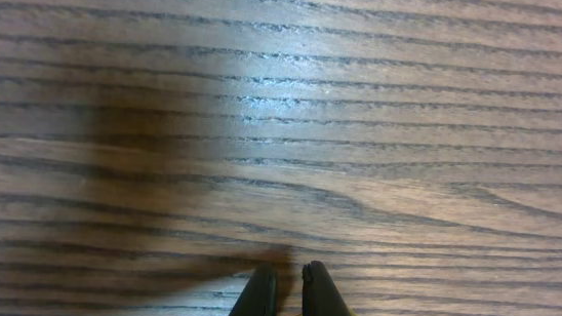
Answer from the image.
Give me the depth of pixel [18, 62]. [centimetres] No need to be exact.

8 centimetres

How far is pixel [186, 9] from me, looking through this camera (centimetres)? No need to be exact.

9 centimetres

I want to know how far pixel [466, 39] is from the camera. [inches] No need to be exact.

4 inches

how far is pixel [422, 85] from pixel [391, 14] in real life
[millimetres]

25 millimetres

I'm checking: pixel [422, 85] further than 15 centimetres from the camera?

no

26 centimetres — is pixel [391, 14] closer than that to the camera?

yes

